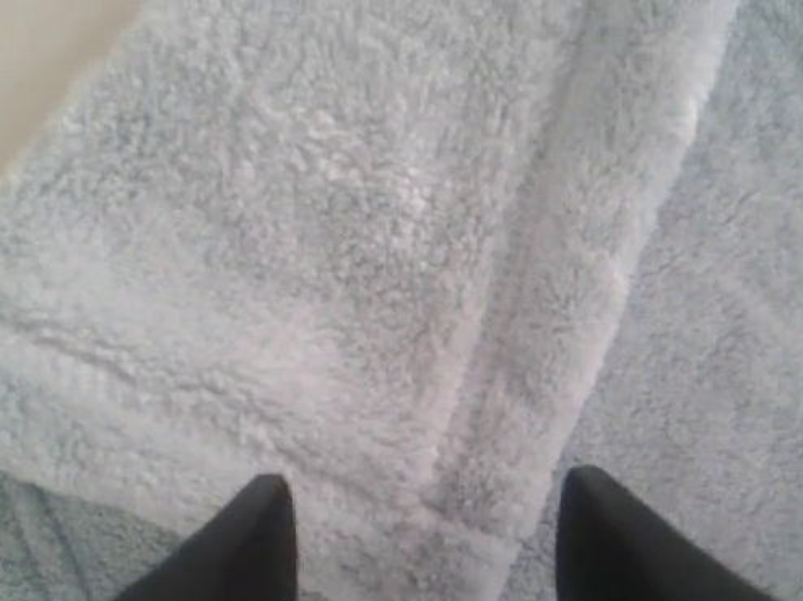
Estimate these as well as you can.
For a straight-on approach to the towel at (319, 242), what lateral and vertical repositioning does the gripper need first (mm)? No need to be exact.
left 21, then up 40
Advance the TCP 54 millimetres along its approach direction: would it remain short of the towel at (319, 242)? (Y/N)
N
